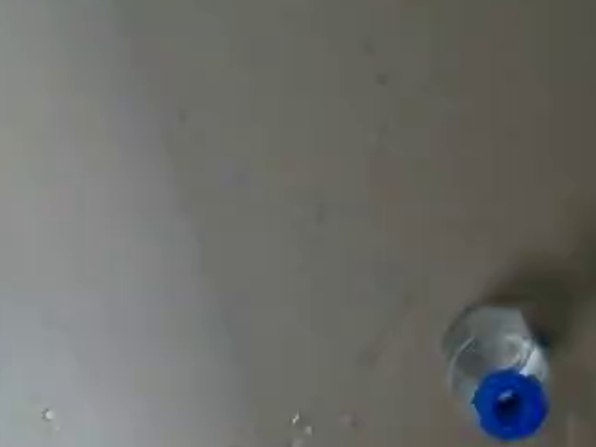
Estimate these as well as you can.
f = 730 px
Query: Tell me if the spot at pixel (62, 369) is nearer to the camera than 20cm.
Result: no
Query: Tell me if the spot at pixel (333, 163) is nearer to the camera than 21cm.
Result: no
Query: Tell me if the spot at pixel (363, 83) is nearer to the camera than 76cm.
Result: yes
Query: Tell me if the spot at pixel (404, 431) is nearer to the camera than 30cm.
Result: no
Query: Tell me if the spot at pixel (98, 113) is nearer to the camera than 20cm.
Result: no
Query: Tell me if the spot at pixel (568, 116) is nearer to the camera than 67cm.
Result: yes
